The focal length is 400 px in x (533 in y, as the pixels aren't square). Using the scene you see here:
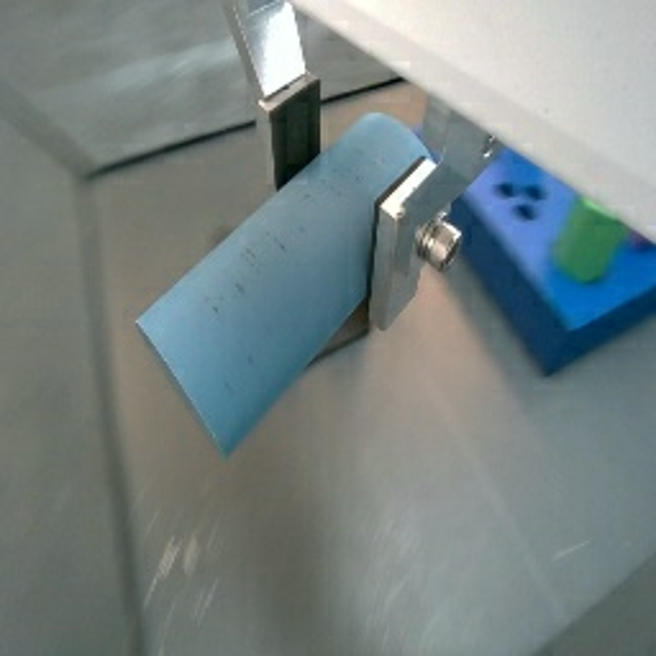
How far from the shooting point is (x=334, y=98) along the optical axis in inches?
21.28

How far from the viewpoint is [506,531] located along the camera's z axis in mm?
276

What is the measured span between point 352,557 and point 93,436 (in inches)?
7.75

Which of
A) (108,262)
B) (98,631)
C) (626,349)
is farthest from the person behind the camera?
(108,262)

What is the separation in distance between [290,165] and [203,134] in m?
0.411

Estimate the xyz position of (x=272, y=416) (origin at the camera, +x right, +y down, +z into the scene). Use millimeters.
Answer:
(-38, 53, 318)

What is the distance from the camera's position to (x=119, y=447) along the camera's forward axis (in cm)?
29.0

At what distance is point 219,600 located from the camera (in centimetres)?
25.6

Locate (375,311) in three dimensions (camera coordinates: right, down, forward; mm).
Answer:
(18, -4, 134)

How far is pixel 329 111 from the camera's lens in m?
0.526

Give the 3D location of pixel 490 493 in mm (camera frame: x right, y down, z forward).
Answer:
(124, 90, 289)

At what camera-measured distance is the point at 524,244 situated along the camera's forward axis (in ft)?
1.116

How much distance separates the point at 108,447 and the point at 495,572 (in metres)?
0.276

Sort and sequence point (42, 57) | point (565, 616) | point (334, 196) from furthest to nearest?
point (42, 57) > point (565, 616) > point (334, 196)

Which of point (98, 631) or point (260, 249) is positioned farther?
point (98, 631)

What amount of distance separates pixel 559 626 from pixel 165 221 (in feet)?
1.401

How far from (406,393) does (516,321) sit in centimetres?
11.6

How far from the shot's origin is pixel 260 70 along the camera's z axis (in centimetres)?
12.1

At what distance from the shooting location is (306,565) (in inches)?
10.47

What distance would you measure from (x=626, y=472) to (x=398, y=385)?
0.174 meters

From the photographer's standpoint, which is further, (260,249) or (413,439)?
(413,439)

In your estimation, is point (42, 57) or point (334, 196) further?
point (42, 57)

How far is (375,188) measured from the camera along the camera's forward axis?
0.411 ft
